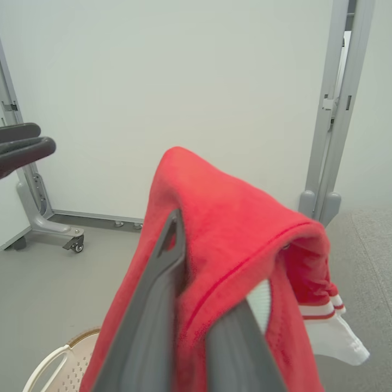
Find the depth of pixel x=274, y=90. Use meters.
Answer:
The depth is 0.71 m.
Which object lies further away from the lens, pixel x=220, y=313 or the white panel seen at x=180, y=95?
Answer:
The white panel seen at x=180, y=95, by depth.
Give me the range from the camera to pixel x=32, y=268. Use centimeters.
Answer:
Looks like 87 cm.
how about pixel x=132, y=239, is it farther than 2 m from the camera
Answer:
no
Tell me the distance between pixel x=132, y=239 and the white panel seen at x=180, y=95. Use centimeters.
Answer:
Somewhere around 55 cm.
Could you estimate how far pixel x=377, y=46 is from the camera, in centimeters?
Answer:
The camera is 62 cm from pixel x=377, y=46.
